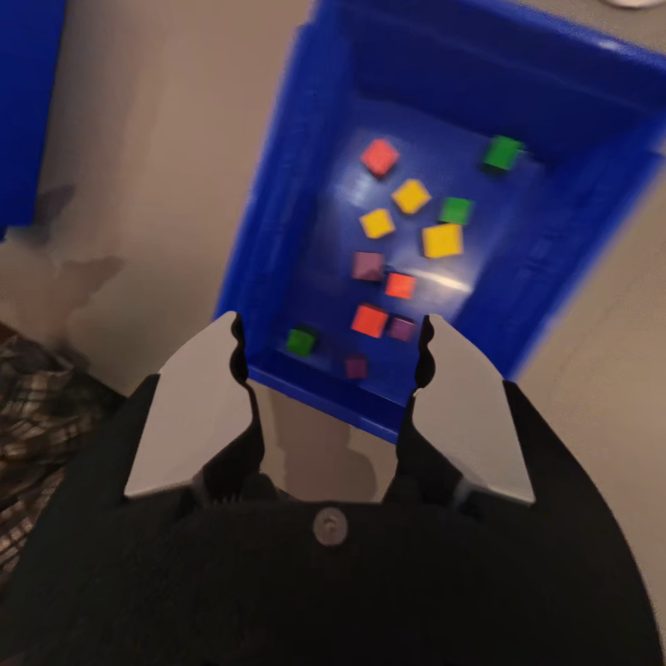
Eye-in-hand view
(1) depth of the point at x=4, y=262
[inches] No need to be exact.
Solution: 14 inches
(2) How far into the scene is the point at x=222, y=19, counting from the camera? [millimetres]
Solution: 251 millimetres
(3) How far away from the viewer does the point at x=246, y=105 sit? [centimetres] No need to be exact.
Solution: 27 centimetres
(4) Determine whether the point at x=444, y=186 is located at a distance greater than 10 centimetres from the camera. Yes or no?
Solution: yes
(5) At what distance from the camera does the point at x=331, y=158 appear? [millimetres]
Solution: 260 millimetres
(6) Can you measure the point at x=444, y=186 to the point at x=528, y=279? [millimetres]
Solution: 113 millimetres
